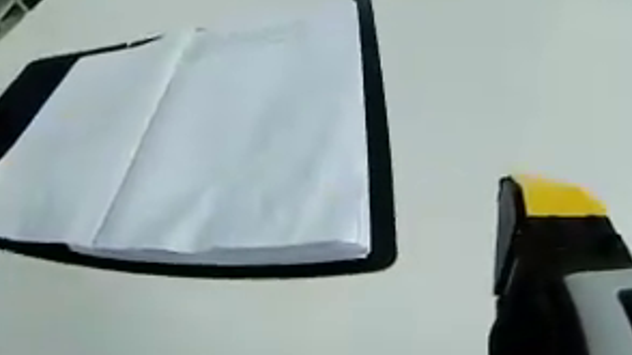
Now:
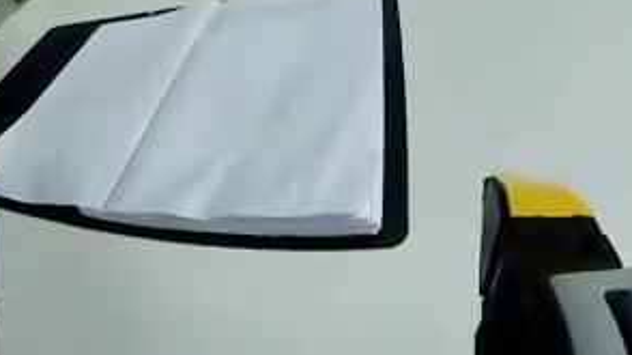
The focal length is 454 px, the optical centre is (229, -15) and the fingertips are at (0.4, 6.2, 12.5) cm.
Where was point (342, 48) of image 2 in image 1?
[322, 73]
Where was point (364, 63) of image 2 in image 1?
[344, 87]
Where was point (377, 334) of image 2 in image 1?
out of view
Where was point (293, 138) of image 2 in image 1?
[277, 167]
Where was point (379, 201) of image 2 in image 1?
[366, 226]
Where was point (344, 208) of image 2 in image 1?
[332, 235]
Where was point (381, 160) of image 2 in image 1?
[366, 184]
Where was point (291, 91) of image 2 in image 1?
[272, 119]
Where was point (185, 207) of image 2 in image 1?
[174, 241]
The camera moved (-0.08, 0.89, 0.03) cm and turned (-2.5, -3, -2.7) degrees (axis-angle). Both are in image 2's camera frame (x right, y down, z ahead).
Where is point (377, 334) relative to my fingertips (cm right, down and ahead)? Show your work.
Same point in image 1: out of view, so can't triangulate
Depth ≈ 16.5 cm
Right of the camera ≈ 7.3 cm
Down from the camera ≈ 17.1 cm
From the fingertips = (right, down, depth) - fingertips = (7.3, 17.1, 16.5) - (0.4, 6.2, 12.5) = (6.9, 10.9, 4.0) cm
Between the fingers? no
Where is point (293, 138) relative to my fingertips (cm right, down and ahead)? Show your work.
Same point in image 1: (277, 167)
Lens distortion: too large to triangulate
Depth ≈ 29.4 cm
Right of the camera ≈ 4.4 cm
Down from the camera ≈ 10.4 cm
From the fingertips = (right, down, depth) - fingertips = (4.4, 10.4, 29.4) - (0.4, 6.2, 12.5) = (4.0, 4.2, 16.9) cm
Between the fingers? no
